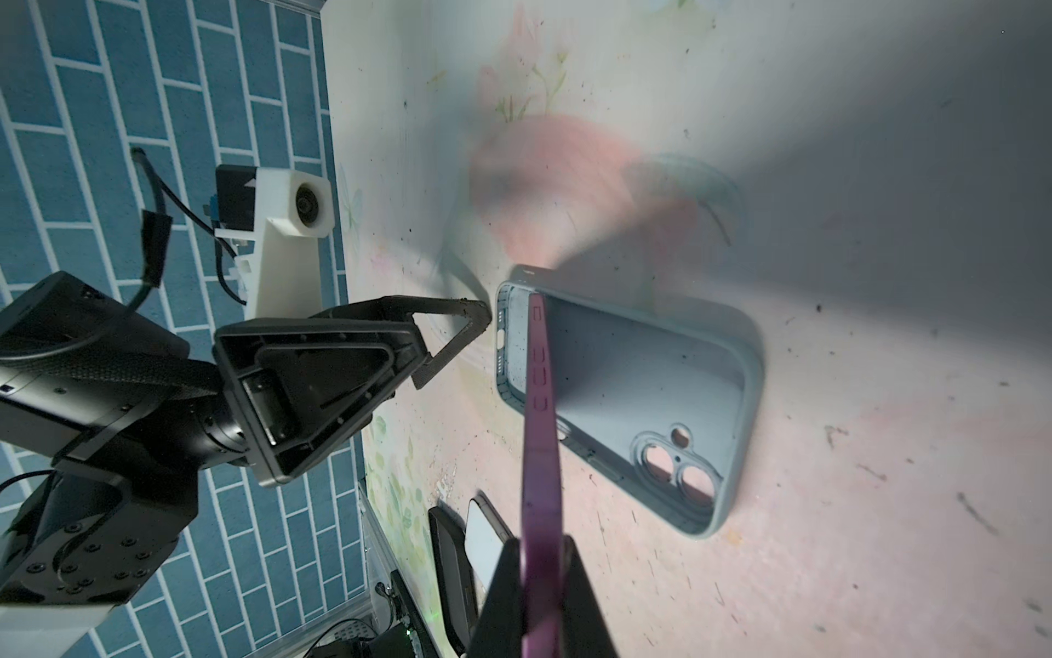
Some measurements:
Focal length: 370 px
* **distance from camera to the gray case:** 16.0 cm
* **width (the gray case):** 7.9 cm
